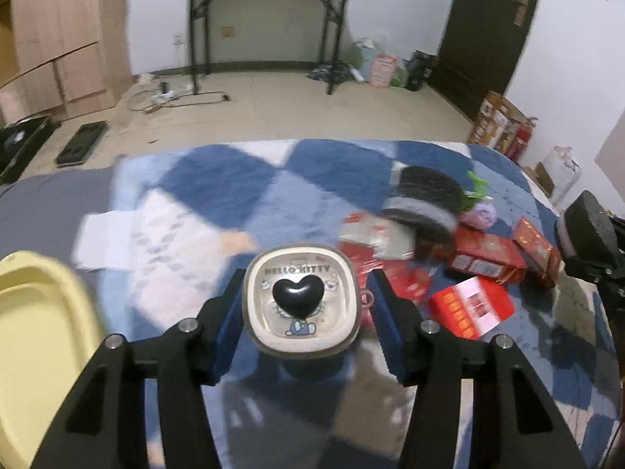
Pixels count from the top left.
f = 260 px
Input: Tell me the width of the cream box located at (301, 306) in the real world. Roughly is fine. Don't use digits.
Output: Four centimetres
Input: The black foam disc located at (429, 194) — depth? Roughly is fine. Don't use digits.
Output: Twenty centimetres
